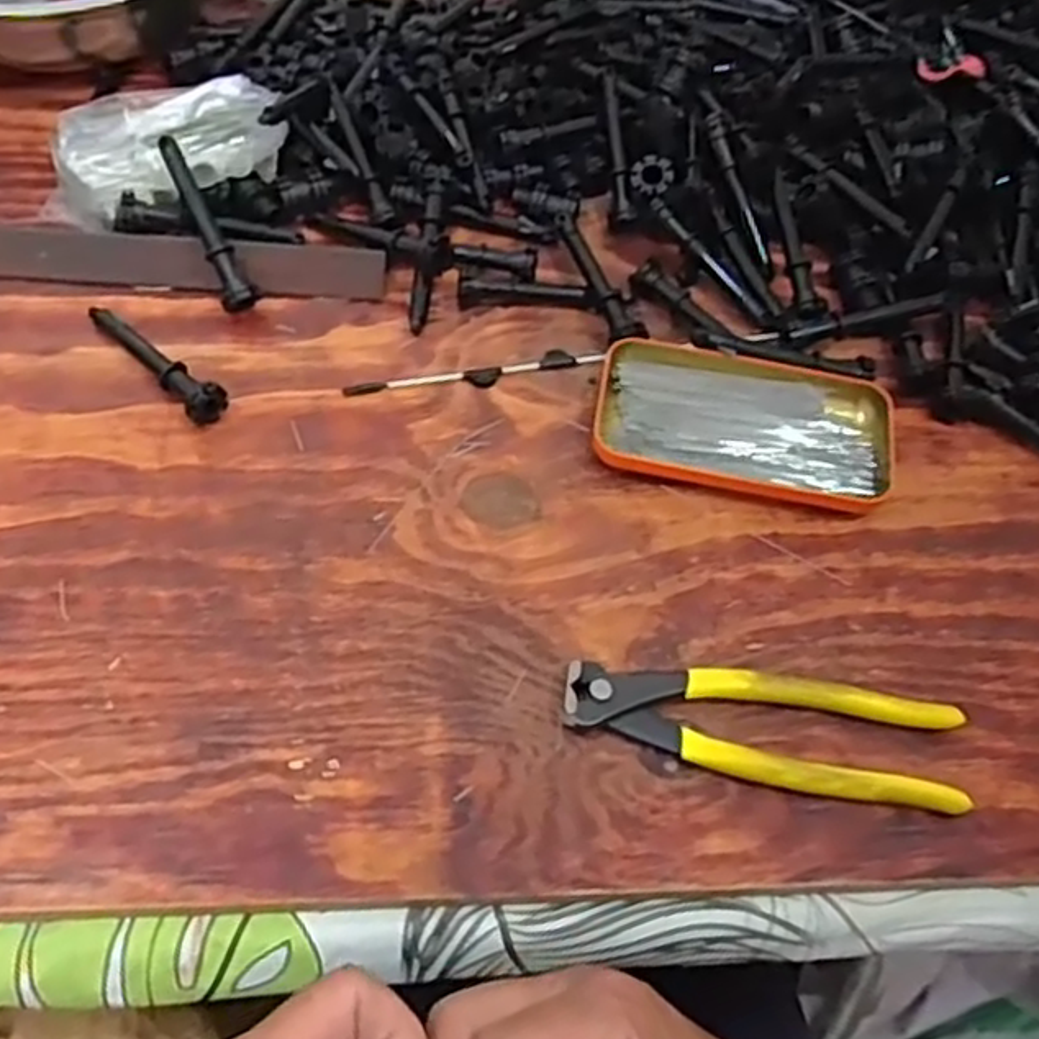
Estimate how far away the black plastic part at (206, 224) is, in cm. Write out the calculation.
Edges: (159, 138), (245, 310)
Physical size parallel to the image plane ≈ 9.8 cm
Size in pixels = √((245 - 159)² + (310 - 138)²) = 192 px
Focal length ≈ 1030 px
Depth = focal length · physical size / size in pixels = 1030 · 9.8 / 192 = 52.6 cm
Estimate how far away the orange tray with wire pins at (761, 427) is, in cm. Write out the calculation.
Edges: (597, 396), (893, 454)
Physical size parallel to the image plane ≈ 14.8 cm
Size in pixels = √((893 - 597)² + (454 - 396)²) = 302 px
Depth = focal length · physical size / size in pixels = 1030 · 14.8 / 302 = 50.5 cm
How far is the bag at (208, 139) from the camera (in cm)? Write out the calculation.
Edges: (55, 201), (288, 126)
Physical size parallel to the image plane ≈ 13.3 cm
Size in pixels = √((288 - 55)² + (201 - 126)²) = 245 px
Depth = focal length · physical size / size in pixels = 1030 · 13.3 / 245 = 55.9 cm
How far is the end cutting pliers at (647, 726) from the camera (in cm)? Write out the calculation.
Edges: (567, 726), (966, 793)
Physical size parallel to the image plane ≈ 16.6 cm
Size in pixels = √((966 - 567)² + (793 - 726)²) = 405 px
Depth = focal length · physical size / size in pixels = 1030 · 16.6 / 405 = 42.2 cm
